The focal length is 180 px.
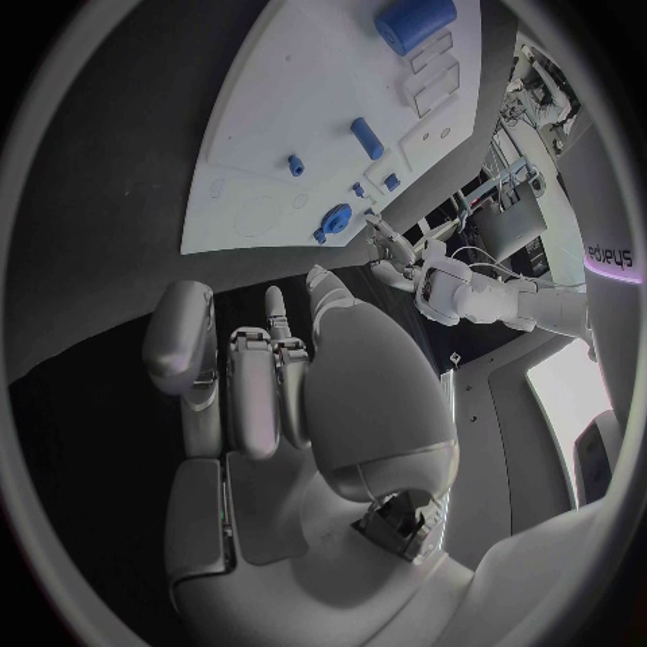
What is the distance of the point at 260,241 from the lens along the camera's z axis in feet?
0.839

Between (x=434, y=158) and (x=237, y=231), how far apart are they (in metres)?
0.374

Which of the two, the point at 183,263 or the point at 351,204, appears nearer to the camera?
the point at 183,263

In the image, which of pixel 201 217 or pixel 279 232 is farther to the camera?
pixel 279 232

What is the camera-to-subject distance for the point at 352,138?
0.151 m

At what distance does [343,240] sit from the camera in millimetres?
432

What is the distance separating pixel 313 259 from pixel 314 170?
0.279 m

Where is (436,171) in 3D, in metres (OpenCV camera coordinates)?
(0.282, -0.294, 0.327)

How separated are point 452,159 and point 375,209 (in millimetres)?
237

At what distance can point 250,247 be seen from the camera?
0.251m

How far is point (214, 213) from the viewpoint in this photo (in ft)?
0.529

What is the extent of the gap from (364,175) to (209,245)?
23.7 centimetres

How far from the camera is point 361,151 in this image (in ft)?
0.608

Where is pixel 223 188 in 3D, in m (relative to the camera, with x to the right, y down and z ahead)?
(-0.093, -0.104, 0.141)

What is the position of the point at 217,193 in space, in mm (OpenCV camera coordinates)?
(-99, -101, 142)

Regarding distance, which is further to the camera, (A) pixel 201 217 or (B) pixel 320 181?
(B) pixel 320 181

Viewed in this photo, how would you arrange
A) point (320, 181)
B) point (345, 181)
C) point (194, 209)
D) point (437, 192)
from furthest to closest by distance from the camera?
point (437, 192), point (345, 181), point (320, 181), point (194, 209)

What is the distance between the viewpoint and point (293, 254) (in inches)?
14.29

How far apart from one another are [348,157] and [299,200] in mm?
79

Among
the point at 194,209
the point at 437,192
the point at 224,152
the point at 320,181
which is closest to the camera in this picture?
the point at 224,152

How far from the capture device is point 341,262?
613 millimetres

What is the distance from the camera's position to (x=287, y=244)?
307 mm

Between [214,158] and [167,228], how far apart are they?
0.090 m
